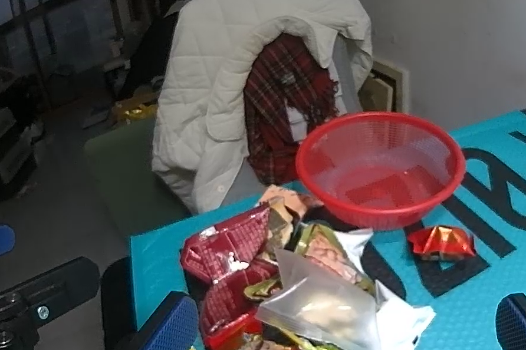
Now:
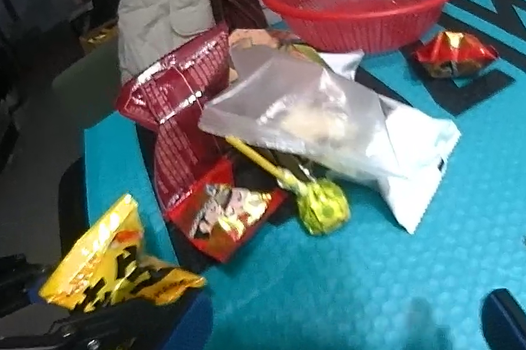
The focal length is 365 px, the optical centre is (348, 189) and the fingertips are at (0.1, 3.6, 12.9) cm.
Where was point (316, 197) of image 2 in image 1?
out of view
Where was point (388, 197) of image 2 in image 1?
out of view
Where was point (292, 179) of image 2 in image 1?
[309, 346]
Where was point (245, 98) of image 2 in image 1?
[286, 301]
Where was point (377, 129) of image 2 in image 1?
[370, 322]
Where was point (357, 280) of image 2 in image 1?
out of view
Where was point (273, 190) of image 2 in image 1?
[293, 346]
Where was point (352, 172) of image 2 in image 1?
out of view
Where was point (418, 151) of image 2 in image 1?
[399, 334]
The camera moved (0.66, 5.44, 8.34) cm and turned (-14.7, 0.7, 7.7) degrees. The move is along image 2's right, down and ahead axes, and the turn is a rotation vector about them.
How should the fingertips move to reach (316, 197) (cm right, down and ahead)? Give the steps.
Match in image 1: out of view, so can't triangulate
Estimated depth ≈ 18.2 cm
Right of the camera = (x - centre x) · depth / focal length = (316 - 348) · 18.2 / 365 = -1.6 cm
Down from the camera = (y - centre y) · depth / focal length = (197 - 189) · 18.2 / 365 = 0.4 cm
From the fingertips = (right, down, depth) - fingertips = (-1.6, 0.4, 18.2) - (0.1, 3.6, 12.9) = (-1.7, -3.2, 5.3) cm
Between the fingers? no
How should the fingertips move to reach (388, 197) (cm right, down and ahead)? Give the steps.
Match in image 1: out of view, so can't triangulate
Estimated depth ≈ 18.6 cm
Right of the camera = (x - centre x) · depth / focal length = (388 - 348) · 18.6 / 365 = 2.0 cm
Down from the camera = (y - centre y) · depth / focal length = (197 - 189) · 18.6 / 365 = 0.4 cm
From the fingertips = (right, down, depth) - fingertips = (2.0, 0.4, 18.6) - (0.1, 3.6, 12.9) = (1.9, -3.2, 5.7) cm
Between the fingers? no
